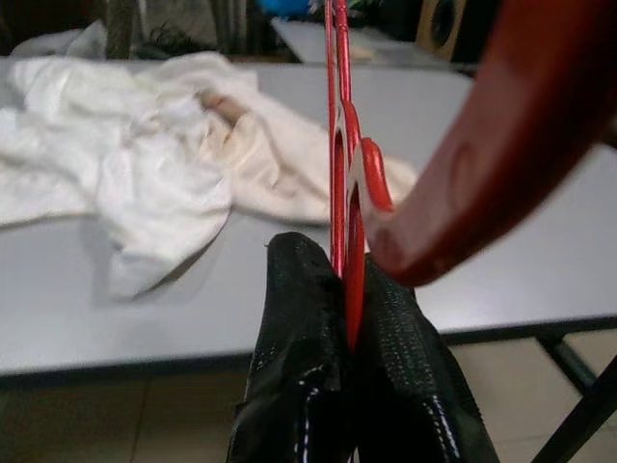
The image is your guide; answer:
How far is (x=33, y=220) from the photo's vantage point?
0.916ft

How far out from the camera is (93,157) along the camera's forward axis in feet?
1.095

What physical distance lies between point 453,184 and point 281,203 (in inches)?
10.26

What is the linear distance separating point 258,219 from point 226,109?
7.27 inches

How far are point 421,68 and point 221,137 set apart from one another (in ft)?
2.046

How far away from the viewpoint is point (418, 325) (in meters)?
0.063

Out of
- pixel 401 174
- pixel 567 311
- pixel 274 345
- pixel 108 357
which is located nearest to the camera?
pixel 274 345

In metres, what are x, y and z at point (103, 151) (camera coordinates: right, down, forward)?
(-0.185, -0.069, 0.342)

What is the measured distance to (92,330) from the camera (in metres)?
0.206

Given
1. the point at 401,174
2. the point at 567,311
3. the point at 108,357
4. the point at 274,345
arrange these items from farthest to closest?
the point at 401,174 → the point at 567,311 → the point at 108,357 → the point at 274,345

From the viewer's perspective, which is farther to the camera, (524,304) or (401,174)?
(401,174)

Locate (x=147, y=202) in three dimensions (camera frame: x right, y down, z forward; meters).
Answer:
(-0.118, -0.020, 0.277)

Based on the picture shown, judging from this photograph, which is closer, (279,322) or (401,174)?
(279,322)

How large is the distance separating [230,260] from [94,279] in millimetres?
83

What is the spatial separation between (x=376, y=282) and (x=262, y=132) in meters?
0.343

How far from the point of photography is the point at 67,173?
1.045 ft

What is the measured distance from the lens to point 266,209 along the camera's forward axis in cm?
30.8

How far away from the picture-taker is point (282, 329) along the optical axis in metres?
0.060

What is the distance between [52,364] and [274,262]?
173 mm

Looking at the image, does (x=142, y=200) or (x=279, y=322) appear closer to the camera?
(x=279, y=322)

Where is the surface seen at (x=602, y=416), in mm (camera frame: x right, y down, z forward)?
(384, 246, 509)

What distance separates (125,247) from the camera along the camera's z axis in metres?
0.229

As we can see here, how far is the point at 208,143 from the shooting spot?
0.355 meters
